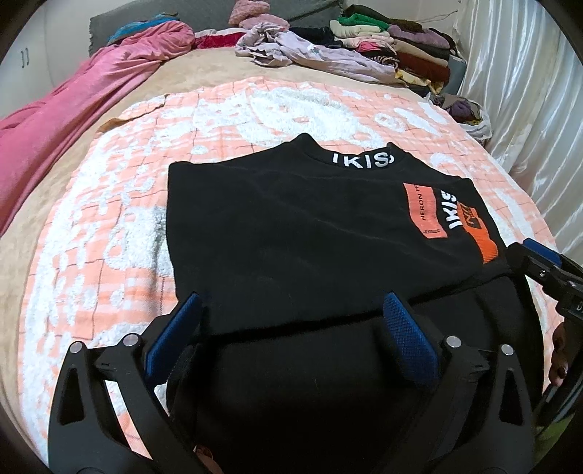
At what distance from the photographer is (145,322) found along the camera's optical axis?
0.127m

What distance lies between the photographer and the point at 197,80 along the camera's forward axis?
49.2cm

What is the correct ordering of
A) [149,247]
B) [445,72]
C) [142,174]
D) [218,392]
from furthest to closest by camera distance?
[445,72] > [142,174] > [149,247] > [218,392]

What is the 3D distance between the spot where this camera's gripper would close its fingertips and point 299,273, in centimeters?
1.6

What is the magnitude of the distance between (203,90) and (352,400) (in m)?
0.584

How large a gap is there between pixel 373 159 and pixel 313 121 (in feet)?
0.455

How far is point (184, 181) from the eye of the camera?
0.177 m

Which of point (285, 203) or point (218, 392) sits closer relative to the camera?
point (218, 392)

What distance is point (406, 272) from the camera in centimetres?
15.2

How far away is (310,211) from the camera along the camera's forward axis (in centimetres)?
17.9

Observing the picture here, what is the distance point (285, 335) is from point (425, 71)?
1937 mm

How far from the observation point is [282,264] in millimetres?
147

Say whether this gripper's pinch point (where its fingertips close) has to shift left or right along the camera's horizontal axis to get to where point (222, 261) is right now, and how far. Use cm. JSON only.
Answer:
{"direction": "left", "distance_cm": 4.6}

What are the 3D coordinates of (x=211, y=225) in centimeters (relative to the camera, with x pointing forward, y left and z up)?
(15.9, 5.9, 0.5)

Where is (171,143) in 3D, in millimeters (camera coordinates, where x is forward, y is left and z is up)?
(268, 169, 125)

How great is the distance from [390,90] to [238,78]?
0.486 metres

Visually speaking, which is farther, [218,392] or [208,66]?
[208,66]

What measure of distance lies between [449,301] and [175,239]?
0.235 m

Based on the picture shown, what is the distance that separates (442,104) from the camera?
1093mm

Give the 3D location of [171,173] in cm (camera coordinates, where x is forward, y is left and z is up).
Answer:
(18.1, 11.0, 5.5)

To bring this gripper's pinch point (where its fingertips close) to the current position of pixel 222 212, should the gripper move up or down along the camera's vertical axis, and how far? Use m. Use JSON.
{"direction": "up", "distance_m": 0.050}

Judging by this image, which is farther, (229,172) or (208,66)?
(208,66)

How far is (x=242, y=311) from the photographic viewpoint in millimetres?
123

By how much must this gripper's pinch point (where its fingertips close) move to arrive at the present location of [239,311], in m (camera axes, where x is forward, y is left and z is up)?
(-0.008, 0.029, -0.012)

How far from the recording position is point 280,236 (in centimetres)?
15.9

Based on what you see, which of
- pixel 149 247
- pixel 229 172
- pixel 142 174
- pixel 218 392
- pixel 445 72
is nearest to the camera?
pixel 218 392

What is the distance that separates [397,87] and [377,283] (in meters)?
0.851
